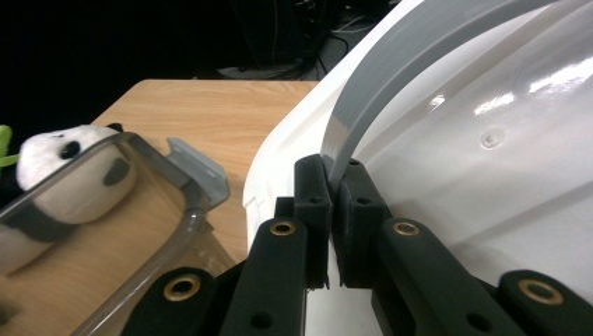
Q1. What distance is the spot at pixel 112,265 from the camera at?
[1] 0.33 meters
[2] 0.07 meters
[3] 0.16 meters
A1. [1]

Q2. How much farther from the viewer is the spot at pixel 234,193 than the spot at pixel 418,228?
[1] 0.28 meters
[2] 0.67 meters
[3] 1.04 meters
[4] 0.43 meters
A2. [1]

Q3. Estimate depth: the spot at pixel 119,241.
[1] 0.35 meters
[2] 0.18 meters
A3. [1]

